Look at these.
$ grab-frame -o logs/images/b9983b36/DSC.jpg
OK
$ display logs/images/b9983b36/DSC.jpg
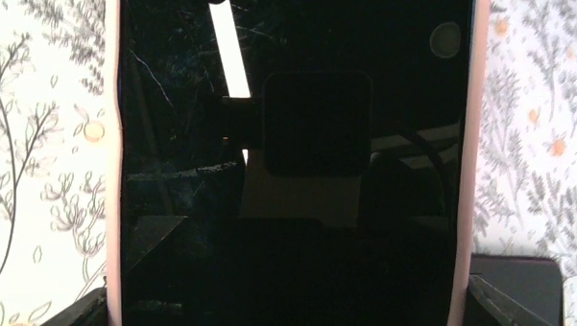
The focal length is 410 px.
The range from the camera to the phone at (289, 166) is 0.087 meters.
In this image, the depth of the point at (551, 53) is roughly 0.367 meters.
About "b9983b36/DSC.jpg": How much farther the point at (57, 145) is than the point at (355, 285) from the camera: 0.093 meters.
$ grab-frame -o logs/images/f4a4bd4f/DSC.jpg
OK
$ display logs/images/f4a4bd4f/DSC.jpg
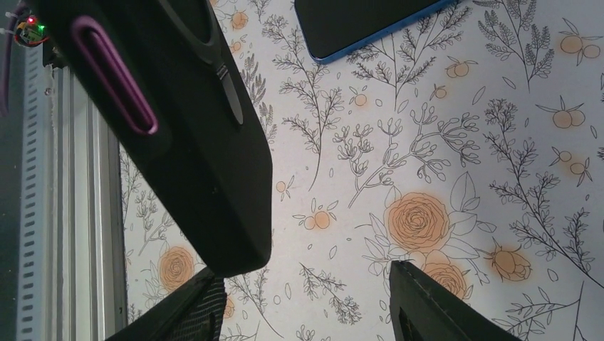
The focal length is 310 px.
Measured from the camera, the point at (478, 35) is 0.204 meters away.
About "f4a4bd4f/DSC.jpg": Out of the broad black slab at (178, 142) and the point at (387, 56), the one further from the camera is the point at (387, 56).
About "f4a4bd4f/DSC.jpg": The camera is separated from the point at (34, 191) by 0.346 meters.
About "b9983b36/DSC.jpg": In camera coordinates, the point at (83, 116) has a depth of 0.184 meters.
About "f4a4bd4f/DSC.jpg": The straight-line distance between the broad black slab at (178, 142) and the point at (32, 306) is 0.400 meters.
